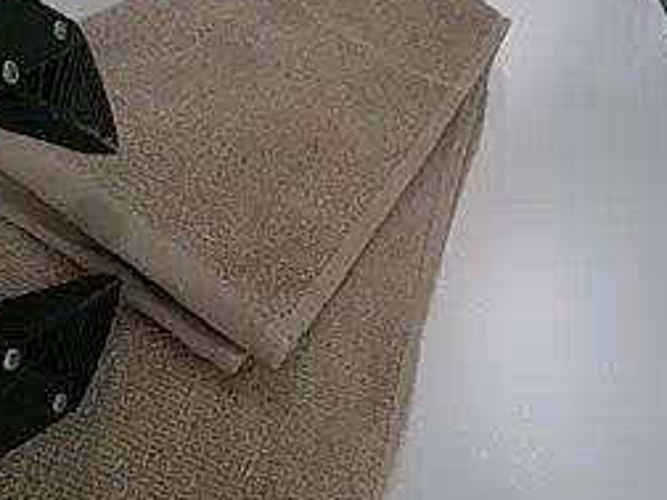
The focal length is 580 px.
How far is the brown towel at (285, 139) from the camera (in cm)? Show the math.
Actual size ~ 16.8 cm
Endpoints: (108, 10), (386, 212)
Size in the image = sqrt((386 - 108)**2 + (212 - 10)**2) = 344 px
Depth = focal length * actual size / size in the image = 580 * 16.8 / 344 = 28.3 cm
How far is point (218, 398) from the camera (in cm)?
19.0
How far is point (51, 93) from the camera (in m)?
0.148
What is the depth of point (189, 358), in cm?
19.5
